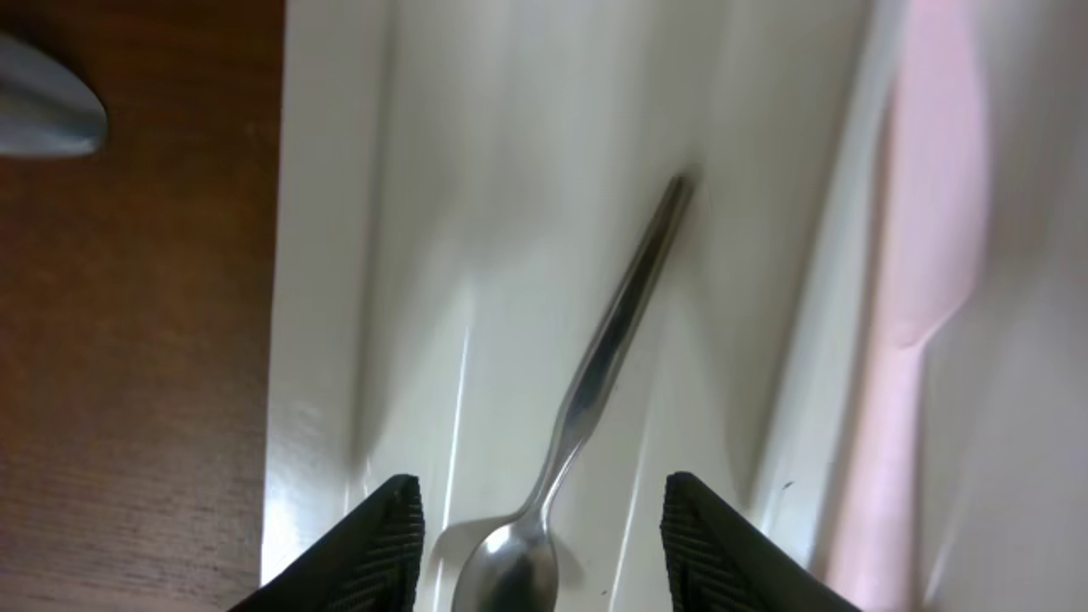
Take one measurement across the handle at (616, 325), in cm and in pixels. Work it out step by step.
Physical size ≈ 9.4 cm
Edges: (537, 512), (681, 176)
Apparent size = √((681 - 537)² + (512 - 176)²) = 366 px
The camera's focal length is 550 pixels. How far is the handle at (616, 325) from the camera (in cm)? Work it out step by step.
Depth = focal length × physical size / apparent size = 550 × 9.4 / 366 = 14.1 cm
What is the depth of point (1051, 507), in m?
0.125
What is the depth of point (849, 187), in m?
0.125
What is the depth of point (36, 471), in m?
0.168
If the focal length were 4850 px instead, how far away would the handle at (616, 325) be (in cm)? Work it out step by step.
Depth = focal length × physical size / apparent size = 4850 × 9.4 / 366 = 124.6 cm
